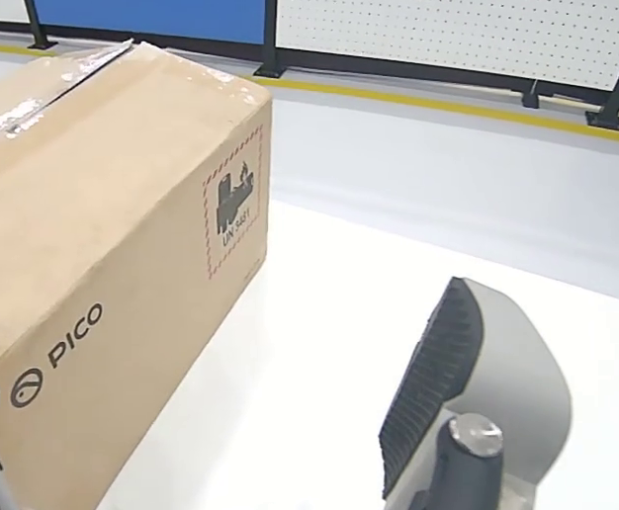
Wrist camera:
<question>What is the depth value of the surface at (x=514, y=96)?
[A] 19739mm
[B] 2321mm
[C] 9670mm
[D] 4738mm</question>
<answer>B</answer>
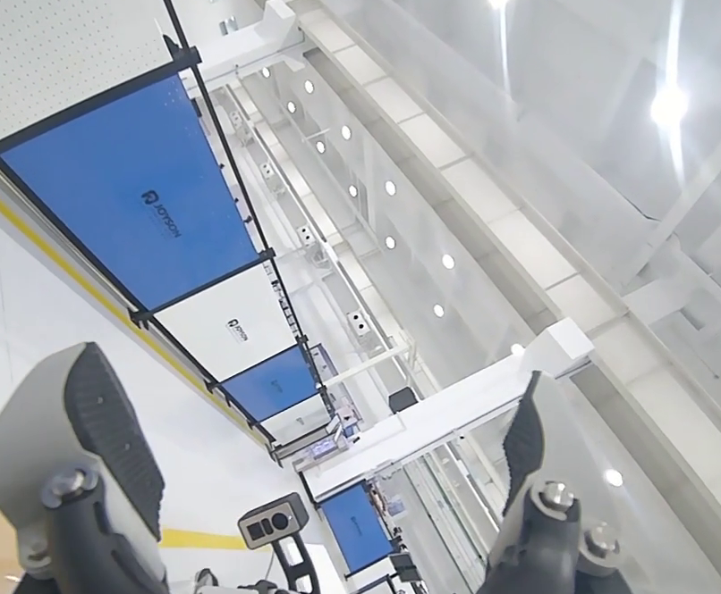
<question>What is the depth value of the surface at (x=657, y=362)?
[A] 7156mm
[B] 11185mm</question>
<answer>A</answer>
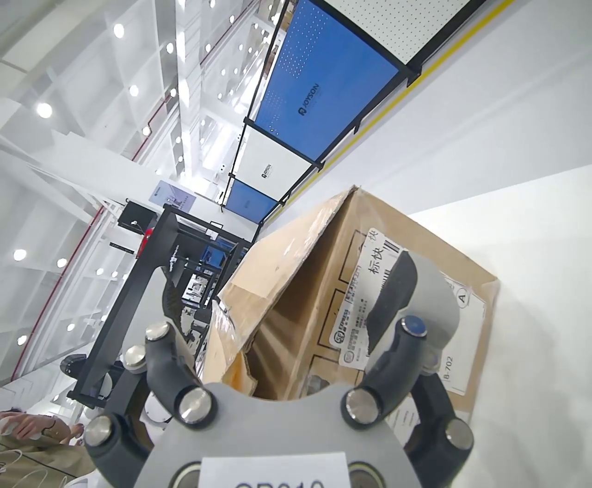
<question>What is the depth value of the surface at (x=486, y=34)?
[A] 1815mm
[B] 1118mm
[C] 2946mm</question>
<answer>B</answer>
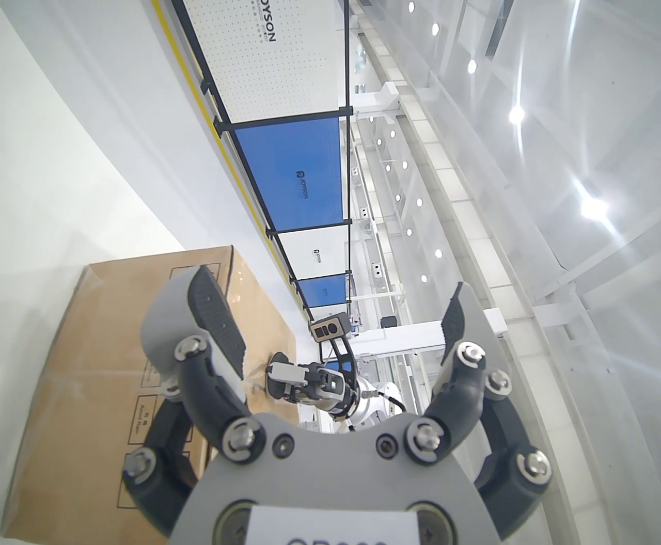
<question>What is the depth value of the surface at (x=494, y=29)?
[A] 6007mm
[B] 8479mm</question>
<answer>A</answer>
